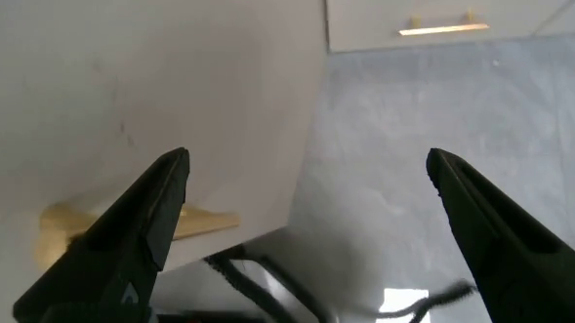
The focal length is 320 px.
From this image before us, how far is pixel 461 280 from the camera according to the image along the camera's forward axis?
2.367ft

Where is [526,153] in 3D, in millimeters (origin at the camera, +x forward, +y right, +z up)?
(727, 546, 18)

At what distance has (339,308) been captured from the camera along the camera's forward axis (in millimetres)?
752

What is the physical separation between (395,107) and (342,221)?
12.07 inches

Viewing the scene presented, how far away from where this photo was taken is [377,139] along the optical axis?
77.4cm

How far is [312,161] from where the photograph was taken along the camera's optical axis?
790 millimetres

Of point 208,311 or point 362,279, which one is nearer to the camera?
point 208,311

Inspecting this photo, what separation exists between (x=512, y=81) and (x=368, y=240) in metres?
0.52

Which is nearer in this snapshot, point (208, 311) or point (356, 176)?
point (208, 311)

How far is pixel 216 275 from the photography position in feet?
1.77

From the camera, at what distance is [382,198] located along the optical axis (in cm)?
75.6

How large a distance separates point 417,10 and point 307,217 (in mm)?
495

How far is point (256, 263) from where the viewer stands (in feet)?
1.79

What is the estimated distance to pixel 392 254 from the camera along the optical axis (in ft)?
2.44

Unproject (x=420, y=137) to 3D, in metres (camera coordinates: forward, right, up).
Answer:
(0.765, 0.316, 0.058)

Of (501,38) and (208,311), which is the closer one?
(208,311)

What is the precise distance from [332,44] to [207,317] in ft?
1.95

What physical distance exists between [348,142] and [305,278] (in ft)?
1.13

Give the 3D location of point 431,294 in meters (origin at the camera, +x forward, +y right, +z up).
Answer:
(0.728, 0.330, -0.304)

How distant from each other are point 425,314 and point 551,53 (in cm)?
69.1

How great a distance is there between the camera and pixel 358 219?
75.8 centimetres
